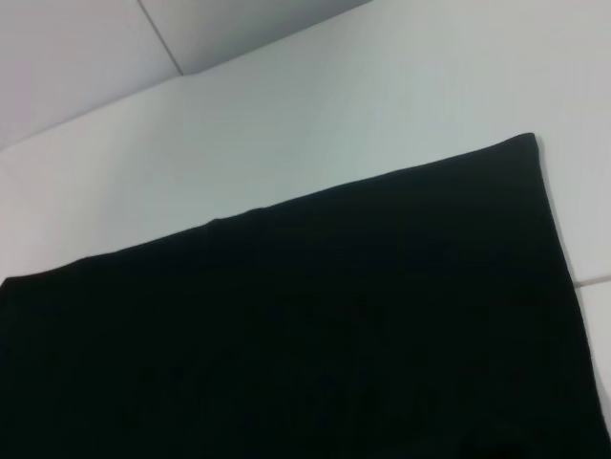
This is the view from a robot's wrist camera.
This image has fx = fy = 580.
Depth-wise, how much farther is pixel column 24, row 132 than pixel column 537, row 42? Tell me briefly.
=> 466 mm, approximately.
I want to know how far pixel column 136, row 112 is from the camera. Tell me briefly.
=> 886 mm or so.
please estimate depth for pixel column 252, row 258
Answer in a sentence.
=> That's 457 mm.
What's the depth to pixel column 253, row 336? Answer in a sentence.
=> I'd say 388 mm.
